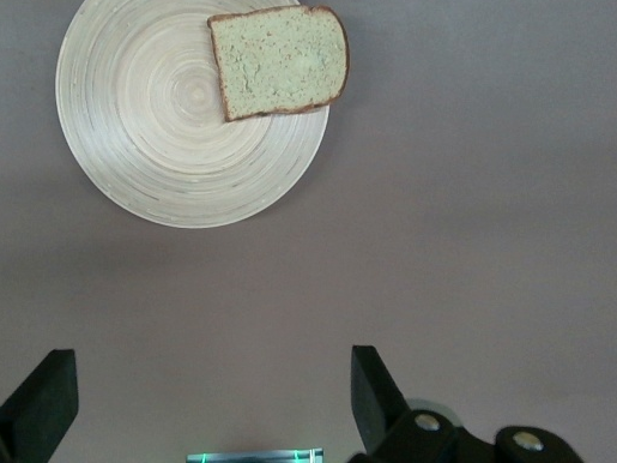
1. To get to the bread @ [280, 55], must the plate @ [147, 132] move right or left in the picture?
right
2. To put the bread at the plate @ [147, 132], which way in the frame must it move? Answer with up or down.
down
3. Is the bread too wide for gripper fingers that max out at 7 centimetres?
yes
